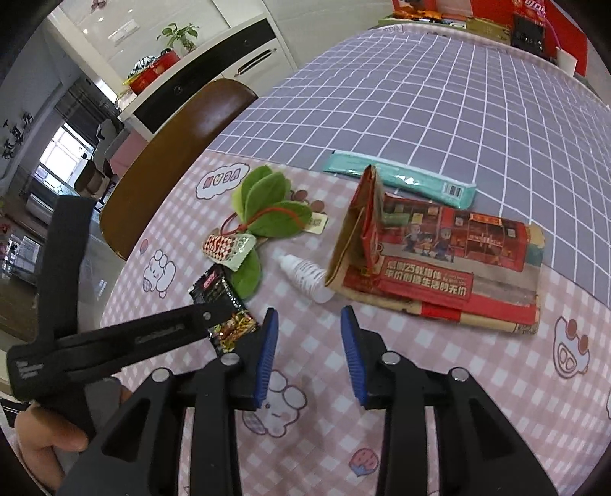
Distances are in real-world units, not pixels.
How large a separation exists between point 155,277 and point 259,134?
0.253 metres

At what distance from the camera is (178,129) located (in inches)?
14.53

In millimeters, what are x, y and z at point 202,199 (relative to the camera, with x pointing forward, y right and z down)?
(294, -145, -75)

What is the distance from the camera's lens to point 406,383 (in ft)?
0.210

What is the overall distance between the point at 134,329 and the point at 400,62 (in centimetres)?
50.8

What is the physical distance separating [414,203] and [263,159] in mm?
195

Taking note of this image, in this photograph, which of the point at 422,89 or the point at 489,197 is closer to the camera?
the point at 489,197

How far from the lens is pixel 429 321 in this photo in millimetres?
146

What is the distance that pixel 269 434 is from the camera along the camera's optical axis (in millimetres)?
147

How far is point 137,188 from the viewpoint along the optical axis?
34.4 cm

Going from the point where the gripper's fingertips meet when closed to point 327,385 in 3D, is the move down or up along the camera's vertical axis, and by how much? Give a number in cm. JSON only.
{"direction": "down", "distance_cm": 5.9}

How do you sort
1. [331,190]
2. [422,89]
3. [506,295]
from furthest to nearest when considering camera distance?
[422,89], [331,190], [506,295]

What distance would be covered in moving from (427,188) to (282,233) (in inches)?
5.40

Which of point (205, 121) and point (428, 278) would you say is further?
point (205, 121)

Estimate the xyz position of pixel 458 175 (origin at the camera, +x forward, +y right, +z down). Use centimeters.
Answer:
(18.0, 14.1, -7.4)

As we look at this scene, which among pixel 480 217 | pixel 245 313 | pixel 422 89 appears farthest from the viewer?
pixel 422 89

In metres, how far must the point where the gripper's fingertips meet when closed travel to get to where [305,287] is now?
0.039

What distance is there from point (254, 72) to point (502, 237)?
4.207 ft

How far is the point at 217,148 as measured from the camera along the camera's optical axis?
1.115 ft

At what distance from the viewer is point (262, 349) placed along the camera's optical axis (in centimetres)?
8.8

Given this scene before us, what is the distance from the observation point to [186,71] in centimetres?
68.2

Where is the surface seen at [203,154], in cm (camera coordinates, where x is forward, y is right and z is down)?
(35.1, -18.0, -17.1)

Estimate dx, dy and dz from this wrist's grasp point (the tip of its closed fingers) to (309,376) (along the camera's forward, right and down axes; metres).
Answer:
(0.031, 0.000, 0.054)

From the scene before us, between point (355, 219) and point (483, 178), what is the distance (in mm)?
142

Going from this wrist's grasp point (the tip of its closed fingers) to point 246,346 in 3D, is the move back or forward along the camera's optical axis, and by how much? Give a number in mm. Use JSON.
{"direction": "back", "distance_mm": 40}

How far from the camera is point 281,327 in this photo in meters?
0.184

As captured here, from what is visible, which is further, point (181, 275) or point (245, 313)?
point (181, 275)
